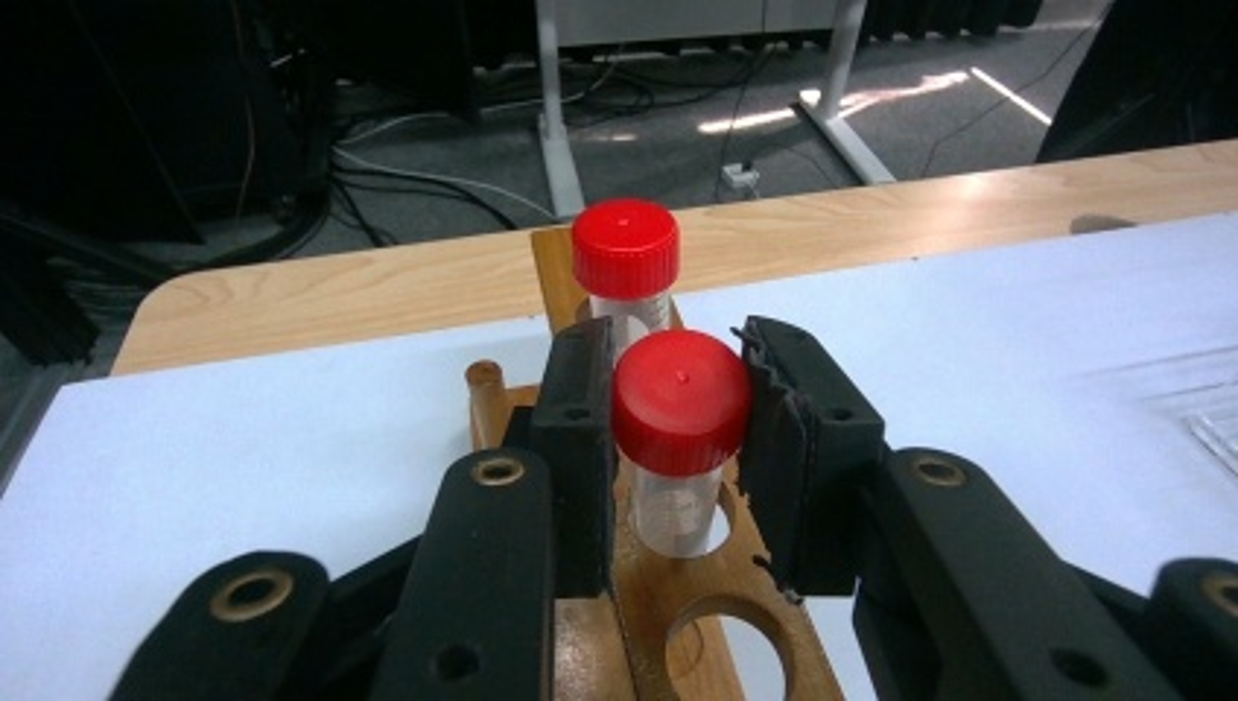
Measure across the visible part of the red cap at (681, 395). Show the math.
Physical size ≈ 2.0 cm
Edge pixels: (681, 331), (681, 474)
Size in pixels = 474 - 331 = 143 px
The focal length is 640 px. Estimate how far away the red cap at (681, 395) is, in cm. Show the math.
Depth = focal length × physical size / size in pixels = 640 × 2.0 / 143 = 9.0 cm
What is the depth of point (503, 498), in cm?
6.5
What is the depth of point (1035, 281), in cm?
31.5
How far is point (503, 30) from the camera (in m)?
1.875
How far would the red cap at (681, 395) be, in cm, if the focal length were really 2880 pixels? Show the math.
Depth = focal length × physical size / size in pixels = 2880 × 2.0 / 143 = 40.3 cm
